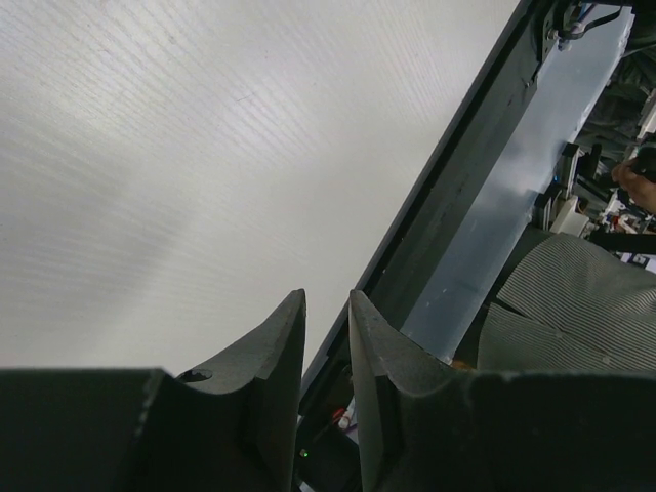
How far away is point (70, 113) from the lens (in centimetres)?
14.0

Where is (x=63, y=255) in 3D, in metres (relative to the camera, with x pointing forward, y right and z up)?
(0.158, -0.105, 0.000)

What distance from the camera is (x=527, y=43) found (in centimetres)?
42.7

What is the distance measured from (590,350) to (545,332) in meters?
0.098

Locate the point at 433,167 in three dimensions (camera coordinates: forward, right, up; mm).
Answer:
(410, 107, 89)

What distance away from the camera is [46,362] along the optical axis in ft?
0.564

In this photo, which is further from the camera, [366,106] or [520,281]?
[520,281]

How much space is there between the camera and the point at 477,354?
1081 millimetres

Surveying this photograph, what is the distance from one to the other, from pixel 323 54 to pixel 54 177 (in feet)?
0.475

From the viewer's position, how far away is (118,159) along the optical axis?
6.26 inches

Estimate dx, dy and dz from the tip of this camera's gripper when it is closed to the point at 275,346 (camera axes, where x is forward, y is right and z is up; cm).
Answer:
(-5.6, -1.0, -0.4)

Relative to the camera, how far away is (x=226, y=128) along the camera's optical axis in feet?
0.628

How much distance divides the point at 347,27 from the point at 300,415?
13.46 inches

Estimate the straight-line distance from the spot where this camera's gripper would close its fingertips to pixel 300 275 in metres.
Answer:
0.145

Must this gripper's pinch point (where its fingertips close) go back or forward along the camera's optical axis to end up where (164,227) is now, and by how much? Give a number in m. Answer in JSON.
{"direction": "forward", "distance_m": 0.039}

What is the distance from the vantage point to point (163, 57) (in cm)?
15.5

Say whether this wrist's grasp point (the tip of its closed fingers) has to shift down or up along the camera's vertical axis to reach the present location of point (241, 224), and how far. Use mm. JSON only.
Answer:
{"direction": "up", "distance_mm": 34}

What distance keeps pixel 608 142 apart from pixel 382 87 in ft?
10.741

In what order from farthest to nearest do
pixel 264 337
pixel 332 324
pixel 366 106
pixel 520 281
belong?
pixel 520 281
pixel 332 324
pixel 366 106
pixel 264 337

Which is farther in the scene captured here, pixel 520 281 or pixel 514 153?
pixel 520 281

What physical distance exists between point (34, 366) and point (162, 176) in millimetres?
96

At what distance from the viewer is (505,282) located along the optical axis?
1031 mm

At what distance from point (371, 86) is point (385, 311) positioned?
0.845 feet

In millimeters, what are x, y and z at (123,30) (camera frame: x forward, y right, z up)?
(141, -72, 79)

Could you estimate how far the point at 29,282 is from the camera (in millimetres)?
153

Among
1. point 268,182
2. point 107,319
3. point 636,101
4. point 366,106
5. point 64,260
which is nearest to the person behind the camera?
point 64,260

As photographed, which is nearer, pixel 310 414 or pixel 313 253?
pixel 313 253
